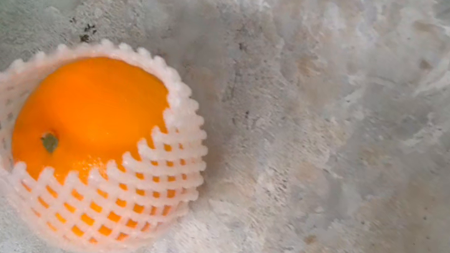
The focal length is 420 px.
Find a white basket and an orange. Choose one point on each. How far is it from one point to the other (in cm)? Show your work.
White basket: at (105, 215), depth ~ 16.3 cm
Orange: at (92, 109), depth ~ 16.8 cm
Gap in the image plane ~ 4.0 cm
Depth gap = 16.8 - 16.3 = 0.5 cm
Straight-line distance = sqrt(gap in the image plane**2 + depth gap**2) = sqrt(4.0**2 + 0.5**2) = 4.0 cm
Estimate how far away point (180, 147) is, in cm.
17.0
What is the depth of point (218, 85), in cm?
21.7
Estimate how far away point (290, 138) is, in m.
0.21
